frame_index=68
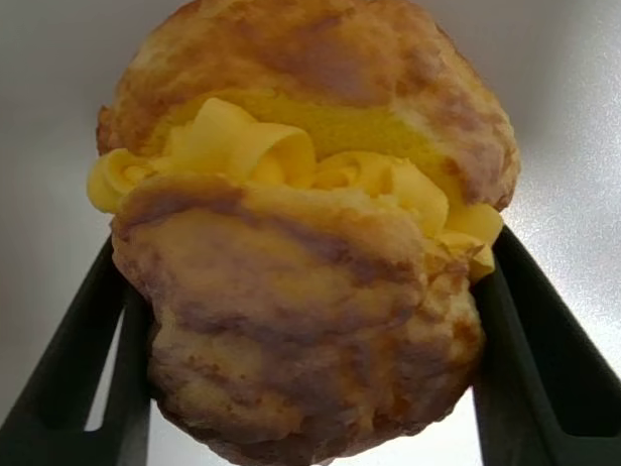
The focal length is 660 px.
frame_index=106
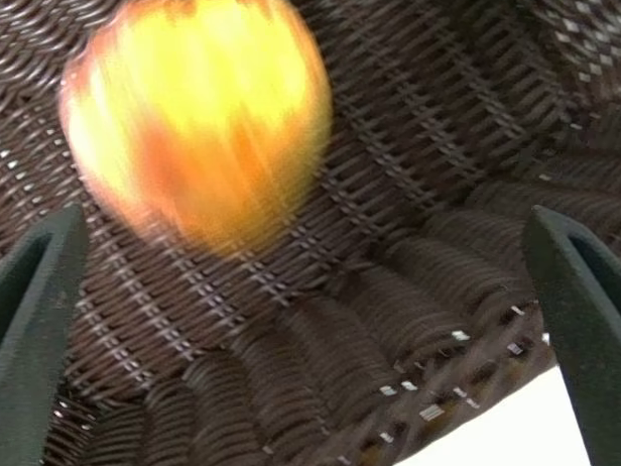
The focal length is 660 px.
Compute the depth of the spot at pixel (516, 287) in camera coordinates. approximately 19.1 cm
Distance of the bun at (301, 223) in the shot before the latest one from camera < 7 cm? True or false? false
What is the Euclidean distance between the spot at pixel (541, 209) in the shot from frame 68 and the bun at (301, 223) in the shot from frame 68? approximately 7.9 cm
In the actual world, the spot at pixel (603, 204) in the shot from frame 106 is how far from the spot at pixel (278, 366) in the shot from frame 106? approximately 11.6 cm
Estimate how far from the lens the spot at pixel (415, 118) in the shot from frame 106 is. approximately 27.5 cm
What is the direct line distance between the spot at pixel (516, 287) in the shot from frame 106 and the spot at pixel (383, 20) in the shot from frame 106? approximately 13.8 cm
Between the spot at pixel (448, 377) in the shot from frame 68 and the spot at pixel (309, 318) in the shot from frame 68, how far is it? approximately 2.8 cm
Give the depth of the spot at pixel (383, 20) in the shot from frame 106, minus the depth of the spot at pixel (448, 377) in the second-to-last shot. 17.5 cm
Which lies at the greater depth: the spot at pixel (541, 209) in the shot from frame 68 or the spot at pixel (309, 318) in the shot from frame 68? the spot at pixel (541, 209) in the shot from frame 68
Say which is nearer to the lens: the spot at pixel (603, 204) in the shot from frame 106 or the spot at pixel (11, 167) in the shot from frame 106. the spot at pixel (603, 204) in the shot from frame 106
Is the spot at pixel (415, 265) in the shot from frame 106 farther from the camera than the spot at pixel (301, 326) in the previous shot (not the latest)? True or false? true
